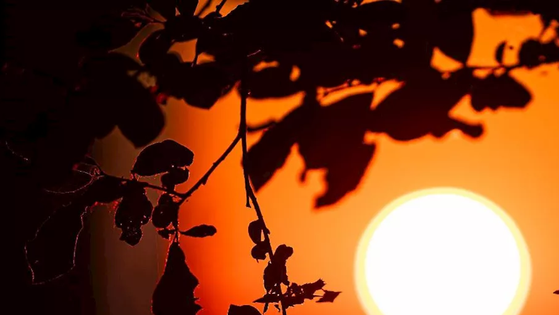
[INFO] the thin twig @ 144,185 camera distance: 43.9 centimeters
